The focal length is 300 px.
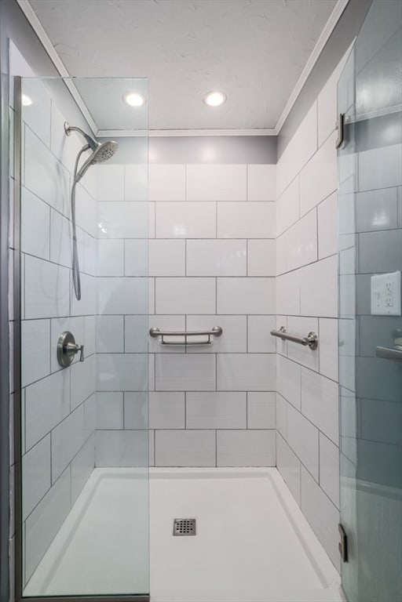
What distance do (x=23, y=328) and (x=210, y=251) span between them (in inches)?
44.6

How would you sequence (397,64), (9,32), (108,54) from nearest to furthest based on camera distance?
(397,64), (9,32), (108,54)

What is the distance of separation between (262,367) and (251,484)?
68cm

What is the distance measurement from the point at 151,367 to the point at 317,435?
1.00 m

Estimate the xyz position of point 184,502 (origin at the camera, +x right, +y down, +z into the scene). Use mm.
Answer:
(-90, 1077, 1607)

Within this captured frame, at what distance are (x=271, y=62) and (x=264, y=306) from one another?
123 centimetres

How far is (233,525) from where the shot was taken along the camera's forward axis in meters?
1.45

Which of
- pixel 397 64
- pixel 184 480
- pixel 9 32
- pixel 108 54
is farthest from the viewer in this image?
pixel 184 480

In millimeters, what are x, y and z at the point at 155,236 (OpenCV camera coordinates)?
(-279, -401, 1867)

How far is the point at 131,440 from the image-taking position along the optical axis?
1.20m

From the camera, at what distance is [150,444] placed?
1.87 meters

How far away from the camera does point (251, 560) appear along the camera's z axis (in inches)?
48.8

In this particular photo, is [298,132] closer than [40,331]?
No

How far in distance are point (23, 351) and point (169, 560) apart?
1036 mm

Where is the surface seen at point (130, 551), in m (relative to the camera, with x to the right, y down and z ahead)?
(-0.25, 0.91, 1.09)

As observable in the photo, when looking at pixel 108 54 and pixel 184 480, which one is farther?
pixel 184 480

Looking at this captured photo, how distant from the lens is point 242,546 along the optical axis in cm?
132

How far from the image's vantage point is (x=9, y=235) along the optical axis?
104 centimetres

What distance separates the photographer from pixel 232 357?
1.88 meters

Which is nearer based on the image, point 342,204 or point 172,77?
point 342,204

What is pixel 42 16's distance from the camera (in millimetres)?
1122

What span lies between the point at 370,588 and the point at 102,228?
4.78 feet

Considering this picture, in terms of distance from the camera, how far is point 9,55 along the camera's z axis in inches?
39.8
